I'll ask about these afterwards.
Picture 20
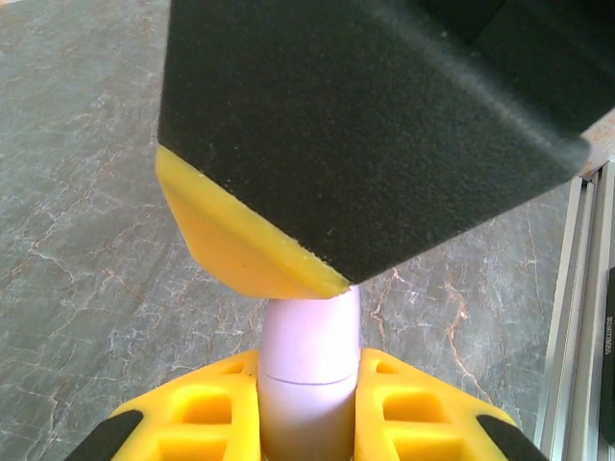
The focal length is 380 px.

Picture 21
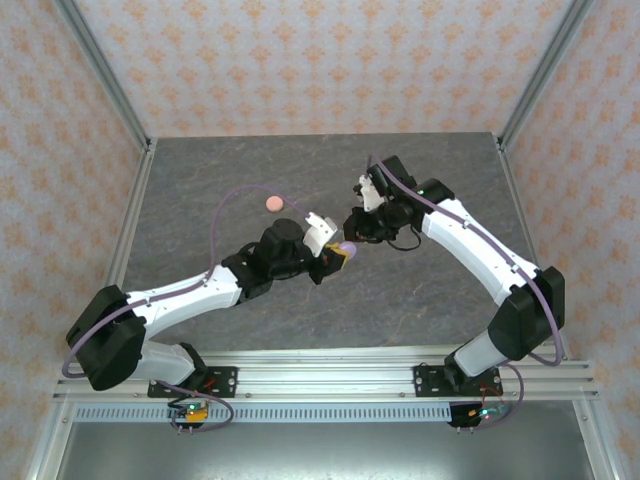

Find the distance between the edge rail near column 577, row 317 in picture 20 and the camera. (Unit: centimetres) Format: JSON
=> {"estimate_cm": 35.6}
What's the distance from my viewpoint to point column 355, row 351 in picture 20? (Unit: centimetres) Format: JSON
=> {"estimate_cm": 7.3}
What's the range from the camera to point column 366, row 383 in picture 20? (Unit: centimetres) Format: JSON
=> {"estimate_cm": 7.1}
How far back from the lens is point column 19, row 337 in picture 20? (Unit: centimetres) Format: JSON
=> {"estimate_cm": 24.2}
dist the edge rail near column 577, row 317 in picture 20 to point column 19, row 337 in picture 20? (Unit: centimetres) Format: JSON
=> {"estimate_cm": 45.8}
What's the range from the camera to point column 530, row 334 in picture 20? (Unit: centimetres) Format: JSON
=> {"estimate_cm": 32.7}
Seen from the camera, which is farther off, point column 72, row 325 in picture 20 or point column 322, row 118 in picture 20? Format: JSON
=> {"estimate": "point column 72, row 325 in picture 20"}
